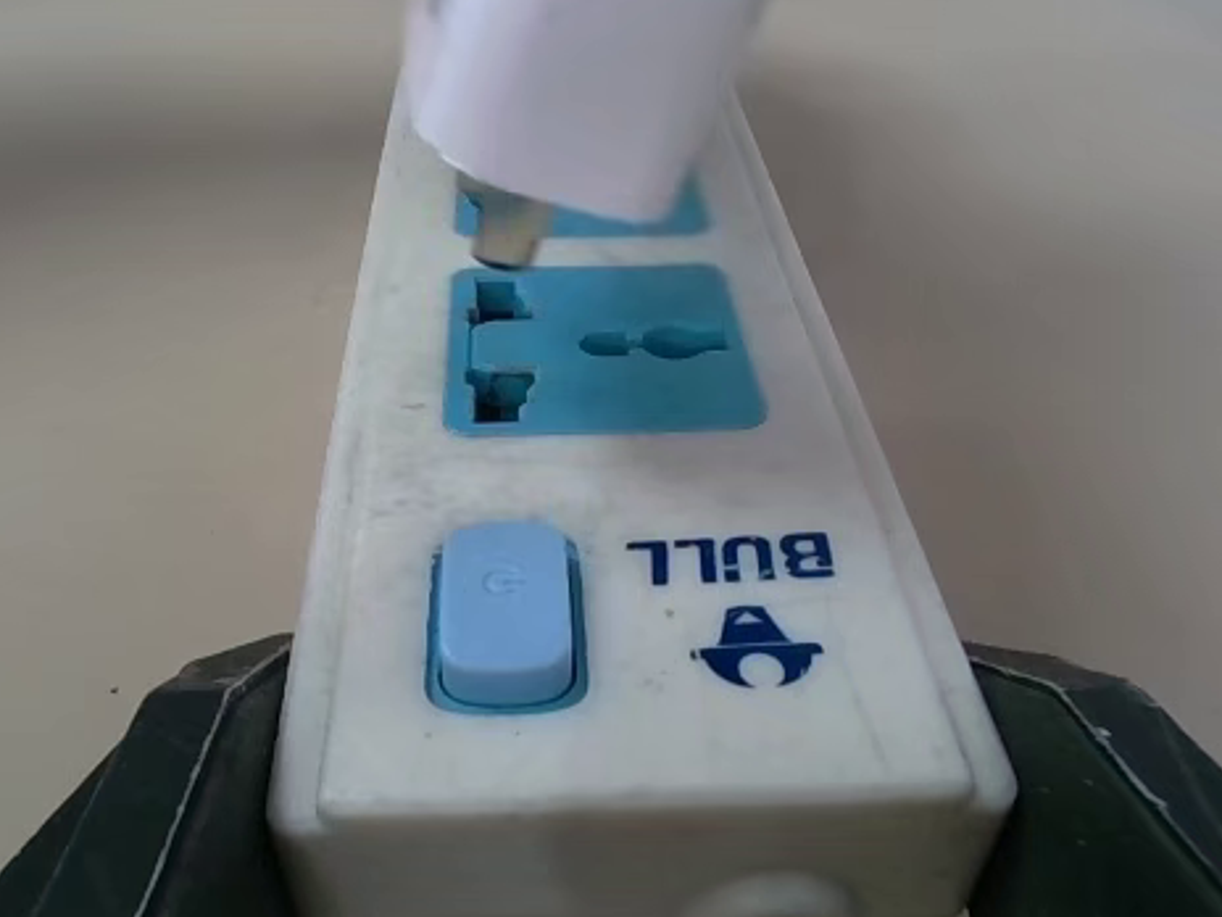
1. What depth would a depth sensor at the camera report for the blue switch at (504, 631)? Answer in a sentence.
I'd estimate 7.9 centimetres.
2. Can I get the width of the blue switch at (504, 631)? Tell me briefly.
roughly 1.1 centimetres
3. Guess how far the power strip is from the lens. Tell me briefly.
Looks like 7.8 centimetres.
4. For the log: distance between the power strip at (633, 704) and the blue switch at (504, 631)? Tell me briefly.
Looks like 1.1 centimetres.
